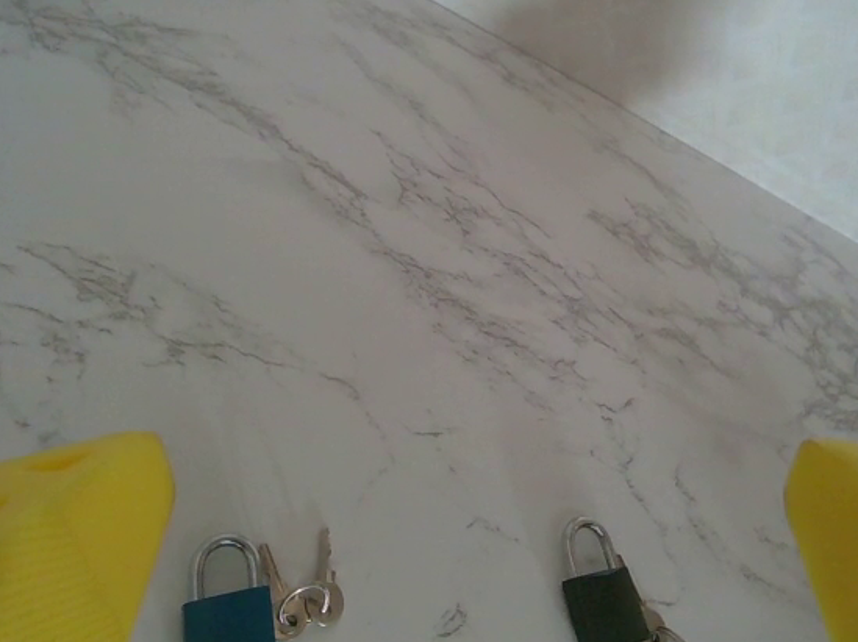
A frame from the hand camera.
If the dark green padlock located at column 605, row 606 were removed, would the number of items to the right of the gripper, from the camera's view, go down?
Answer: yes
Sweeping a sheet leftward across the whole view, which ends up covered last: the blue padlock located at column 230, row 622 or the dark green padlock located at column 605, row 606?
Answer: the blue padlock
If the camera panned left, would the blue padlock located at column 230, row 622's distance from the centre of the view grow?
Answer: no
